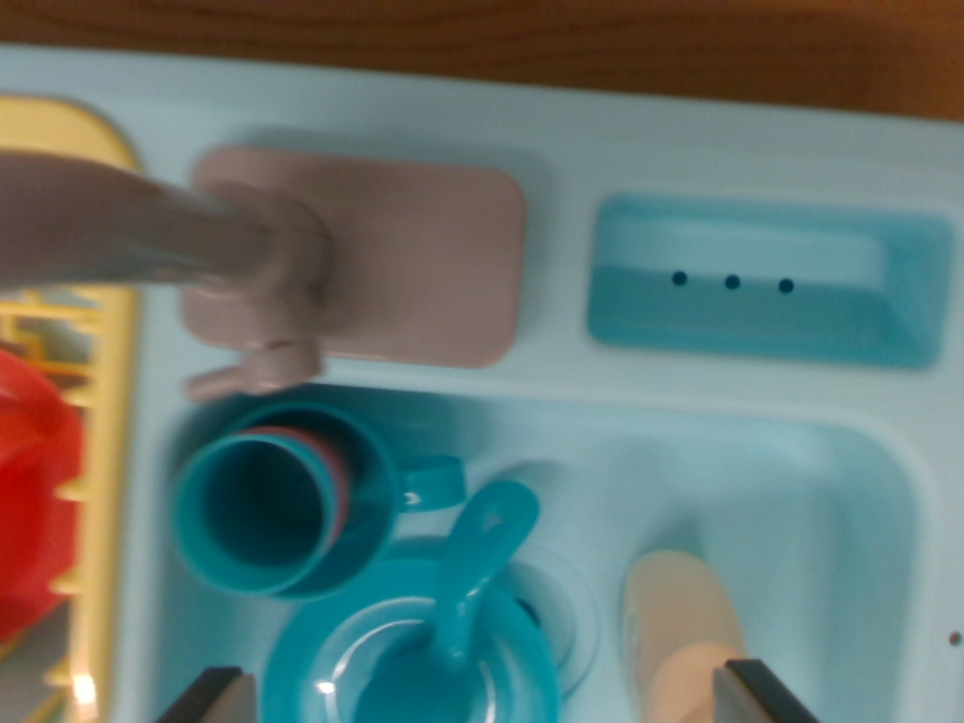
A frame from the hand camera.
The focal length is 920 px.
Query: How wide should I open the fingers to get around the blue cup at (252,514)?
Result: It's about 6.0cm across.
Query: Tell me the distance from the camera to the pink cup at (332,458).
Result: About 25.3cm from the camera.
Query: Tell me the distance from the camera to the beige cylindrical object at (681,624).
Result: 24.7cm.
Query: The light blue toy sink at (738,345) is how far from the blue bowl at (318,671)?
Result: Just about 17.0cm.
